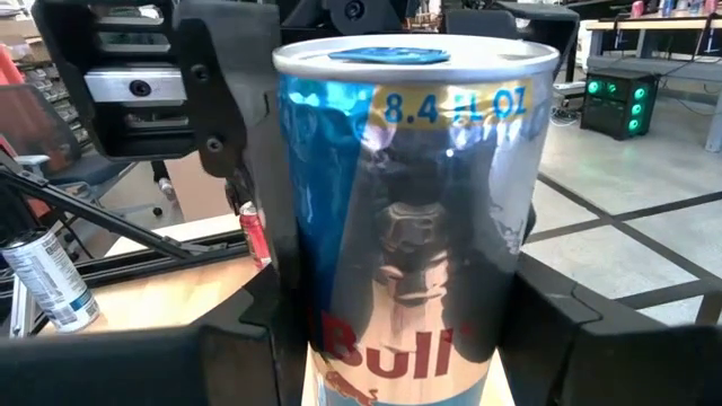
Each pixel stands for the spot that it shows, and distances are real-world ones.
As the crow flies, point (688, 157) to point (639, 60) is 94.6 centimetres.
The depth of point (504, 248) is 7.4 centimetres.
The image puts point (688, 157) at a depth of 252.0 centimetres.
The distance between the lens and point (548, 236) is 195.1 centimetres.
